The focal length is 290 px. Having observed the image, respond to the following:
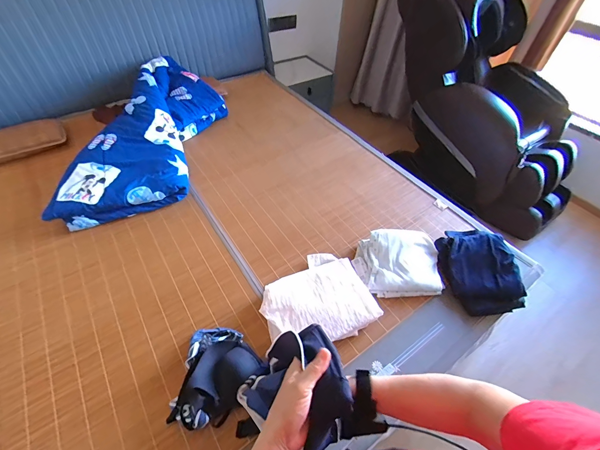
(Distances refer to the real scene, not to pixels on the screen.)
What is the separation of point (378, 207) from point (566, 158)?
1659 millimetres

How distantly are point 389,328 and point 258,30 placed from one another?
216.4cm

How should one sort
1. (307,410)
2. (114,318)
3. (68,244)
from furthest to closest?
(68,244) → (114,318) → (307,410)

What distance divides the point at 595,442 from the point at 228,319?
82.6 cm

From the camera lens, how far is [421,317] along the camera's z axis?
942mm

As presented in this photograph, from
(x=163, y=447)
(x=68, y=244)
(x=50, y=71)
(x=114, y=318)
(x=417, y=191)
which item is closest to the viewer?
(x=163, y=447)

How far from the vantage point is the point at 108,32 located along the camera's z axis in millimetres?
1614

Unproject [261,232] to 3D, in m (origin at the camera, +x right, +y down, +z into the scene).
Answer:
(-0.149, 0.030, 1.134)

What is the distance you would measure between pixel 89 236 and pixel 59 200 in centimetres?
16.1

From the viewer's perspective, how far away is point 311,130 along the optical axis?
1.658 m

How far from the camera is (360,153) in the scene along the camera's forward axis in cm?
146.8

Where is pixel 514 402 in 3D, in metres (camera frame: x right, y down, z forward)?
(0.271, 0.225, 0.369)

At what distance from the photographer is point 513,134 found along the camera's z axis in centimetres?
154.2

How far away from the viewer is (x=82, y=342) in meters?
0.846

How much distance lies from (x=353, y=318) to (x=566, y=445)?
634 mm

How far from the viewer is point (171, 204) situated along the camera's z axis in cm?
121.3

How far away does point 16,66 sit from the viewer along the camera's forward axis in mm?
1487

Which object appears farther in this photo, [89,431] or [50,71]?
[50,71]

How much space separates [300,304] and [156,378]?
1.434ft

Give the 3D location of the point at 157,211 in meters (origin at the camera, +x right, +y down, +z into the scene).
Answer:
(-0.587, -0.057, 1.200)

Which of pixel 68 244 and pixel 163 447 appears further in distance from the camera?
pixel 68 244

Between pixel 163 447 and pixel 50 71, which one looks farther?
pixel 50 71

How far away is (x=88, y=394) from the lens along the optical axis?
0.762 m
